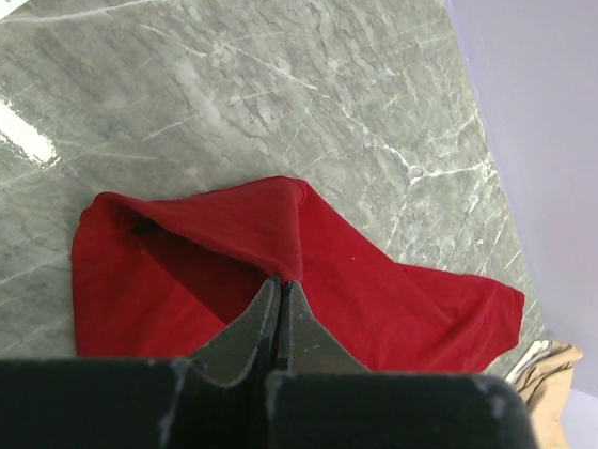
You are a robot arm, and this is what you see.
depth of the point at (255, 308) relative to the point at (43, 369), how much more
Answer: 8 cm more distance.
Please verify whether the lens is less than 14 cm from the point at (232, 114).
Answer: No.
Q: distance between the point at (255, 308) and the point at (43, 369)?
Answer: That's roughly 8 cm.
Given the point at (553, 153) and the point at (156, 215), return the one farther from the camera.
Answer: The point at (553, 153).
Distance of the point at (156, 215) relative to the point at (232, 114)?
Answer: Straight line: 11 cm.
